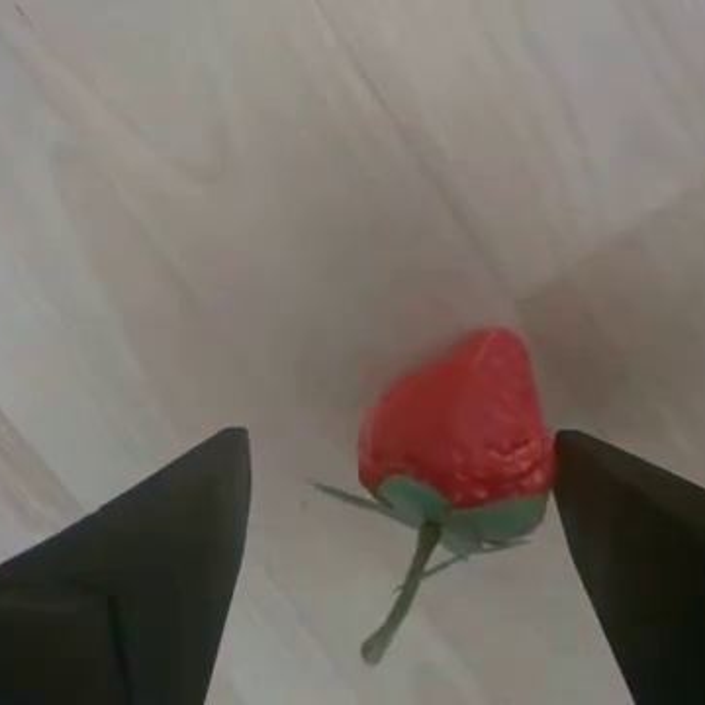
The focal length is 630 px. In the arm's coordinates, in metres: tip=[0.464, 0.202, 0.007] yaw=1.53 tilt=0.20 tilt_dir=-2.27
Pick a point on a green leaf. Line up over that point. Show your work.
Green leaf: at (500, 521)
Where the gripper would land: (418, 459)
Error right in the picture ≈ 0.013 m
Error up in the picture ≈ -0.004 m
Picture right, in the arm's axes = (cos(yaw), sin(yaw)) = (cos(1.53), sin(1.53)) = (0.041, 0.999)
Picture up, in the arm's axes = (-sin(yaw), cos(yaw)) = (-0.999, 0.041)
Move = error right × picture right + error up × picture up = 0.013 × (0.041, 0.999) + (-0.004) × (-0.999, 0.041) = (0.005, 0.013) m
New position = tip + move = (0.464, 0.202) + (0.005, 0.013) = (0.469, 0.215) m
Length of the move = √(0.005² + 0.013²) = 0.014 m
Lined up before the move (within 0.02 m)? 0.014 < 0.02, so yes
